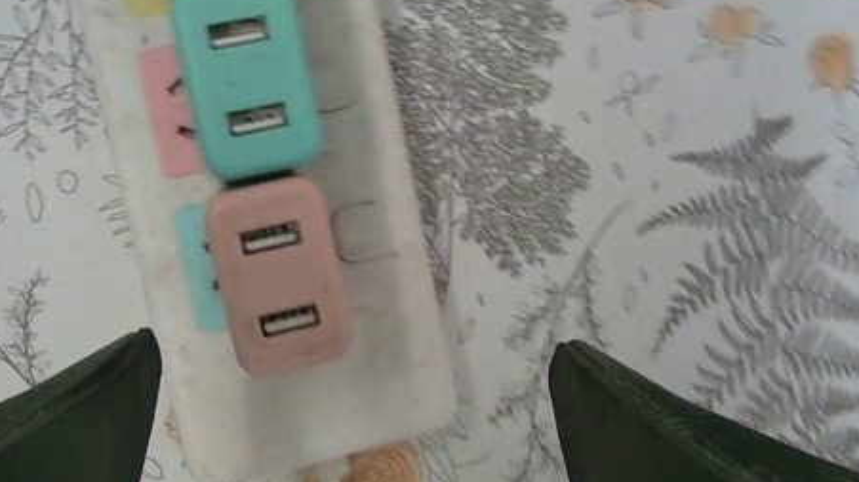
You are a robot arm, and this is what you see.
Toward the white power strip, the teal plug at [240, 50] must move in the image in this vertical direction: down.
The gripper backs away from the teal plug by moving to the right.
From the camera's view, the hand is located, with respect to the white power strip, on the right.
